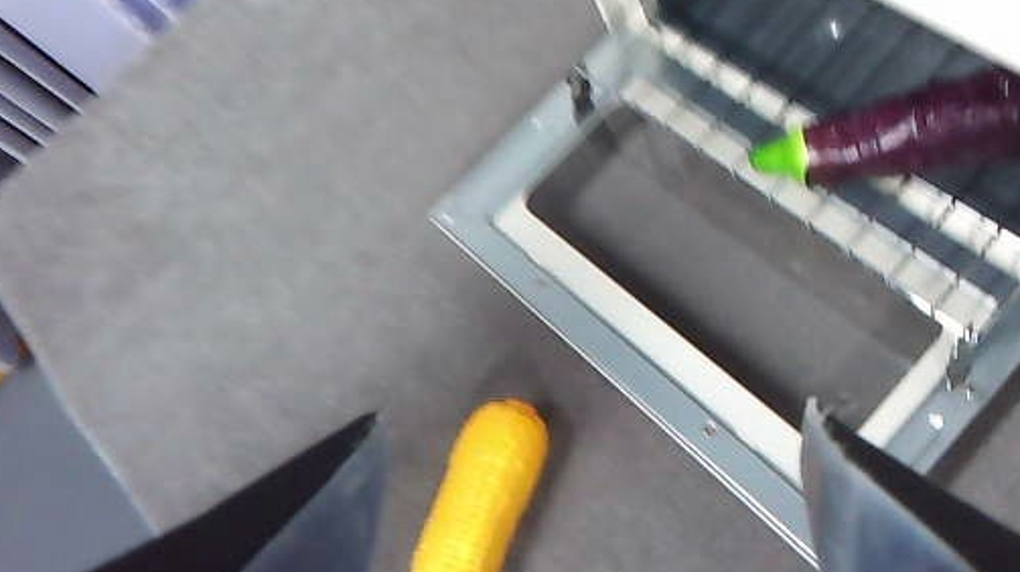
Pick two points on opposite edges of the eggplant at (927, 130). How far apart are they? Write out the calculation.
Physical size ≈ 3.6 cm
Edge pixels: (920, 87), (935, 169)
Size in the image = √((935 - 920)² + (169 - 87)²) = 83 px
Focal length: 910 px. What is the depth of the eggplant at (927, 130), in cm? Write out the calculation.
Distance from the camera = focal length × physical size / size in the image = 910 × 3.6 / 83 = 39.5 cm
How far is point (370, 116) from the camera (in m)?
0.62
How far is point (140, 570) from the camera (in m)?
0.08
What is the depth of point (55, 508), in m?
1.43
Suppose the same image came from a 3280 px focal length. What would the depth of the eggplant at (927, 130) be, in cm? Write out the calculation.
Distance from the camera = focal length × physical size / size in the image = 3280 × 3.6 / 83 = 142.3 cm
